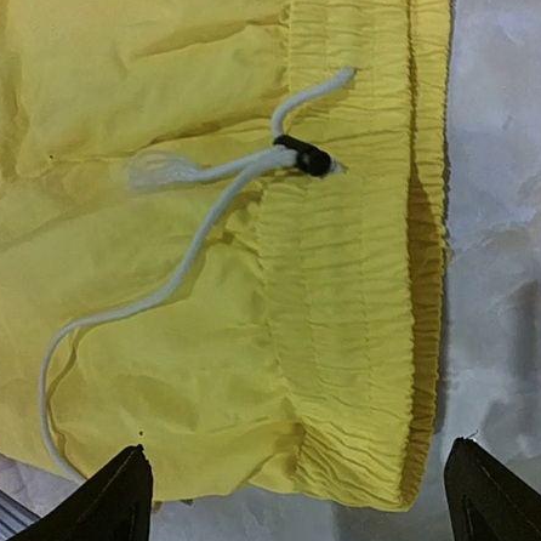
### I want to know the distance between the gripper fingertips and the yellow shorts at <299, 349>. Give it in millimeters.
44 millimeters

